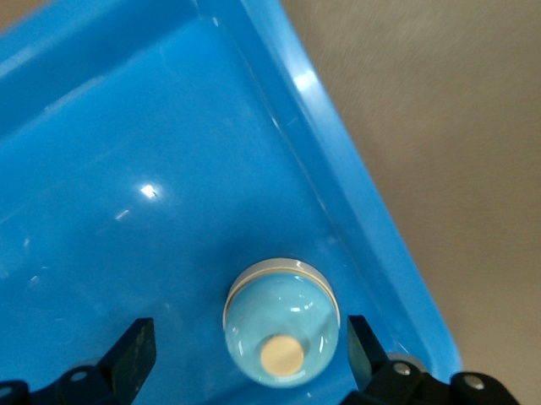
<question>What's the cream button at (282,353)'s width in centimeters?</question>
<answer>2.0cm</answer>
